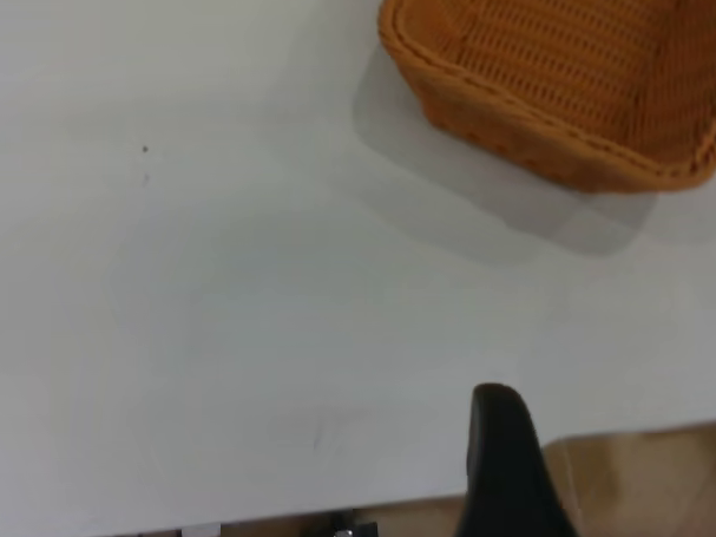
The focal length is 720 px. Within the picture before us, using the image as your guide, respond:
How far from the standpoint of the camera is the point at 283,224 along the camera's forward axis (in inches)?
17.59

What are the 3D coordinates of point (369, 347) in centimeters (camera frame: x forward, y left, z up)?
(42.1, -0.7, -4.6)

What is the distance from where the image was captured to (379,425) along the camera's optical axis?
0.405 metres

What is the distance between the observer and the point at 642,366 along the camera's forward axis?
0.425 meters

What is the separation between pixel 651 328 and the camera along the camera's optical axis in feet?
1.423

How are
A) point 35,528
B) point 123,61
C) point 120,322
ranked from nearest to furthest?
1. point 35,528
2. point 120,322
3. point 123,61

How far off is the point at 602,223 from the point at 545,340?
0.289ft

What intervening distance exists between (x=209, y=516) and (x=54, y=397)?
109 mm

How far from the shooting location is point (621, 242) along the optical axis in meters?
0.453

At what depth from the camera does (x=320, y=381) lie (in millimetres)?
413

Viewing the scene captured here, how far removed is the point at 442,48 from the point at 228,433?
0.274 meters

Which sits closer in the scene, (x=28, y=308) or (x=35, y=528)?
(x=35, y=528)

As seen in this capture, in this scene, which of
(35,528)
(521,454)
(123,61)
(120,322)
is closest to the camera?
(521,454)

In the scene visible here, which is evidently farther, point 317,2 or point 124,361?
point 317,2

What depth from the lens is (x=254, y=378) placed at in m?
0.412

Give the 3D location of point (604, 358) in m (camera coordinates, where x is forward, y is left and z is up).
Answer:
(0.425, -0.144, -0.053)

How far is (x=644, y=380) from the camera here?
0.422 meters

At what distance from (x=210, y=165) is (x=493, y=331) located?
20.4cm

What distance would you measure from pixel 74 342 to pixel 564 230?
0.986 ft

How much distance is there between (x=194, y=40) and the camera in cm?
49.0

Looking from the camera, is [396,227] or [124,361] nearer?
[124,361]

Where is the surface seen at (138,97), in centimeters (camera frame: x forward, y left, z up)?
(47.3, 14.2, 11.1)

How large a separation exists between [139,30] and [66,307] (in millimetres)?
196
